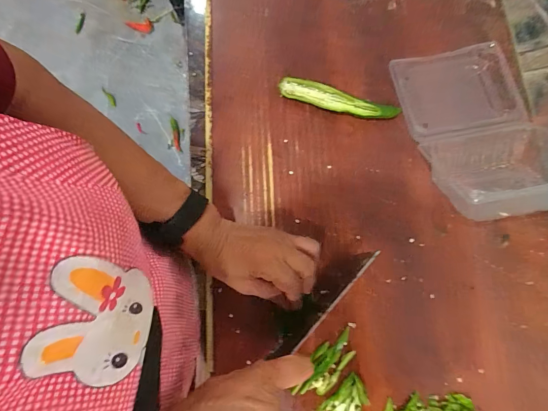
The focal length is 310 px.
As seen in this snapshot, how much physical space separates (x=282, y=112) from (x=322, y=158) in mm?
80

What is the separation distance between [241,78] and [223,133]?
8.3cm

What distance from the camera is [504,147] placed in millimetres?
362

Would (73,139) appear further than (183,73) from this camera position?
No

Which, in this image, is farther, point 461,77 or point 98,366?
point 461,77

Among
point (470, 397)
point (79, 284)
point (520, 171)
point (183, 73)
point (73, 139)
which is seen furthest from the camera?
point (183, 73)

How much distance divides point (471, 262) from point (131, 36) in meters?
1.449

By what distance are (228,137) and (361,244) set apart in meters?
0.210

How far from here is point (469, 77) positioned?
0.403m

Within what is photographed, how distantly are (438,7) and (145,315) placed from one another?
50.7 cm

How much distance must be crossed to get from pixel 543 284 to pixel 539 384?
0.331 ft

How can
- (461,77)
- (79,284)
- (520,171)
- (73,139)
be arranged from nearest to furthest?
(79,284) → (73,139) → (520,171) → (461,77)

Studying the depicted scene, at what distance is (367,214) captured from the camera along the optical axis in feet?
1.214

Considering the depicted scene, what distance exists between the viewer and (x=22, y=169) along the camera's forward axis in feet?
0.521

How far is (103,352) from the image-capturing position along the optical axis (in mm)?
173

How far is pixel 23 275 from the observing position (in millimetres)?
142

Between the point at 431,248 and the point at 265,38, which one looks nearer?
the point at 431,248

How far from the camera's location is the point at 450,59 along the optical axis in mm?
402

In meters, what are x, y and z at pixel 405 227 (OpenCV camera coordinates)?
(0.152, 0.025, 0.362)

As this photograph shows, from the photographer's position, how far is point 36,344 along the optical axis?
0.136m

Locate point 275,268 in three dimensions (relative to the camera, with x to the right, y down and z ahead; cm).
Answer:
(0.2, 6.0, 29.9)

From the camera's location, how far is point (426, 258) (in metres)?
0.352

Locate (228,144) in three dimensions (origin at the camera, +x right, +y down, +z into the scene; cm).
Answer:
(-5.8, -7.8, 40.0)
